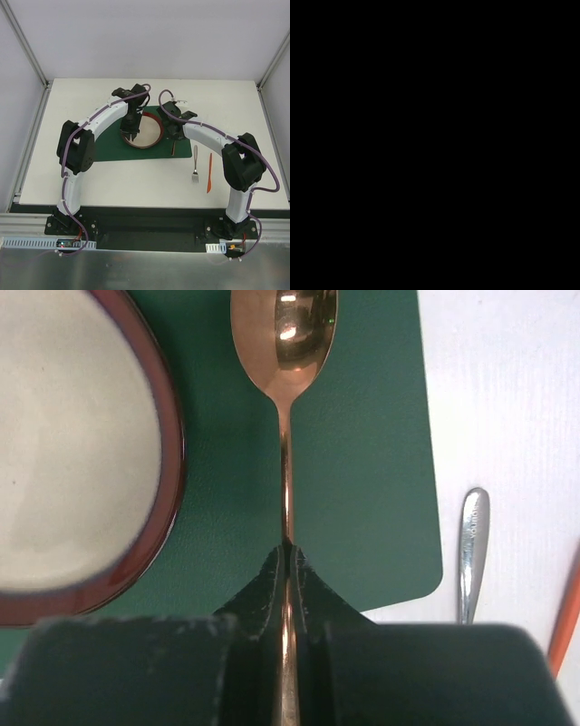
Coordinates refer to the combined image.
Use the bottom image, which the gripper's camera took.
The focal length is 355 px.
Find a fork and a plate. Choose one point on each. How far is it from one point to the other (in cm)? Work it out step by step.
Fork: at (470, 553), depth ≈ 20.5 cm
Plate: at (63, 453), depth ≈ 17.5 cm
Offset in the image plane ≈ 22.5 cm
Depth offset = 20.5 − 17.5 = 3.0 cm
Distance = √(offset in the image plane² + depth offset²) = √(22.5² + 3.0²) = 22.7 cm
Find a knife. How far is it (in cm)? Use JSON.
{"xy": [568, 608], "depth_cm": 21.6}
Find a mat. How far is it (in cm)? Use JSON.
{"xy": [371, 472], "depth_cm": 19.1}
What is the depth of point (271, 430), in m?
0.182
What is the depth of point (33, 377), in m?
0.166
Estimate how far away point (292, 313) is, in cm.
11.3
